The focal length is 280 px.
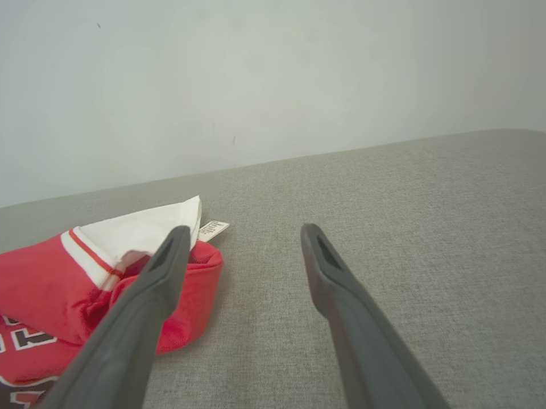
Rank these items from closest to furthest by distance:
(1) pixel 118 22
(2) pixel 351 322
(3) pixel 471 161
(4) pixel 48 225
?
(2) pixel 351 322 < (3) pixel 471 161 < (4) pixel 48 225 < (1) pixel 118 22

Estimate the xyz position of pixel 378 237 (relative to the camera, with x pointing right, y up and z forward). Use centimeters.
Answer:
(8.6, -2.7, 22.7)

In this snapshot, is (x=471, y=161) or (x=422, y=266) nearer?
(x=422, y=266)

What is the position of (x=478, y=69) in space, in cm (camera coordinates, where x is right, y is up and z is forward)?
(34.6, 22.8, 48.6)

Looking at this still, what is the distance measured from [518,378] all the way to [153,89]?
23.84 inches

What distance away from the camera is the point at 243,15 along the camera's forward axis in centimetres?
46.6

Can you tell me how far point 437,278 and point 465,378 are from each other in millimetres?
66

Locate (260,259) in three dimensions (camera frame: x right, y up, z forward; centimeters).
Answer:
(-1.0, -4.6, 22.6)

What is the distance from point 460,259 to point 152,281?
20.5 cm

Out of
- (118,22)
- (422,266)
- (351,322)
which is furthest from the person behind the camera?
(118,22)

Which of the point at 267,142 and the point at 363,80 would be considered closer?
the point at 363,80

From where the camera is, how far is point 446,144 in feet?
1.226

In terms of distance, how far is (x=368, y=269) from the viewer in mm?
201

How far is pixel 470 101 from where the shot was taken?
1.674 feet

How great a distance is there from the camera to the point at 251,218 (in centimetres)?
27.8

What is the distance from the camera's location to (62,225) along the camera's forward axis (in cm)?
36.6

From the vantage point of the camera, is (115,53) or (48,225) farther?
(115,53)

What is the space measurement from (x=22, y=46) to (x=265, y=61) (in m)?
0.461

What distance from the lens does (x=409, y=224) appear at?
23.6 cm

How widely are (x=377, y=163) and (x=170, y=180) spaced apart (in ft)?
0.966

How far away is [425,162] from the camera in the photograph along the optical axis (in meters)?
0.330

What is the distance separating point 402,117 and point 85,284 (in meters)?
0.552

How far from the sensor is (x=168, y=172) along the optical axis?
60.0cm
